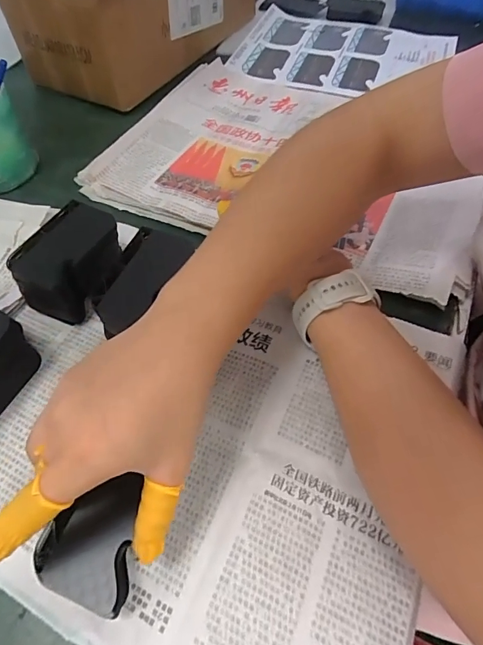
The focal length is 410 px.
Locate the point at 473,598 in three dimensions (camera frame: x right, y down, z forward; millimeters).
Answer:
(99, 116, 197)

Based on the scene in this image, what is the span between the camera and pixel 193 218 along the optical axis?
1.284 ft

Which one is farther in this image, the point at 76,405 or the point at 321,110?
the point at 321,110

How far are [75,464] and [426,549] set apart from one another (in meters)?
0.166

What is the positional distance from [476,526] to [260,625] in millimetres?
123

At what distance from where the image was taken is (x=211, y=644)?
0.776 ft

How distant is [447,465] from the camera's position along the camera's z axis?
22.6 cm

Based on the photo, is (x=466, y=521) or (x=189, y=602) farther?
(x=189, y=602)

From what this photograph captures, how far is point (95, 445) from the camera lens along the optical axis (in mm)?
188

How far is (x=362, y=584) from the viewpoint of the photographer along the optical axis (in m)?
0.251

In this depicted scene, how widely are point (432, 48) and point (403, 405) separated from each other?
55.8 cm

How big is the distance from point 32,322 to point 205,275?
0.194m

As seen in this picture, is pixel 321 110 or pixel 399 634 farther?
pixel 321 110

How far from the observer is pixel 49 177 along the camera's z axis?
449 millimetres

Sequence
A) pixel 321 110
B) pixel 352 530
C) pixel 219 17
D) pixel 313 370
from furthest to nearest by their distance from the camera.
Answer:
pixel 219 17
pixel 321 110
pixel 313 370
pixel 352 530

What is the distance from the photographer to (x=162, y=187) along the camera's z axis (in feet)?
1.360

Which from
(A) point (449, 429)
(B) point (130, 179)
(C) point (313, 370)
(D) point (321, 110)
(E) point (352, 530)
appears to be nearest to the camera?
(A) point (449, 429)

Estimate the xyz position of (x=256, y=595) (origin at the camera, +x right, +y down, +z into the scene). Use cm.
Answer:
(0.7, 14.7, 24.7)

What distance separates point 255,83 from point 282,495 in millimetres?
495

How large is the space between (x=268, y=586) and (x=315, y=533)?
0.038 m

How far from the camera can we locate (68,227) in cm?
32.6

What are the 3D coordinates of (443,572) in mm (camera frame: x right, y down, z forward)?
(90, 110, 205)

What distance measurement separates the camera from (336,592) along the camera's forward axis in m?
0.249
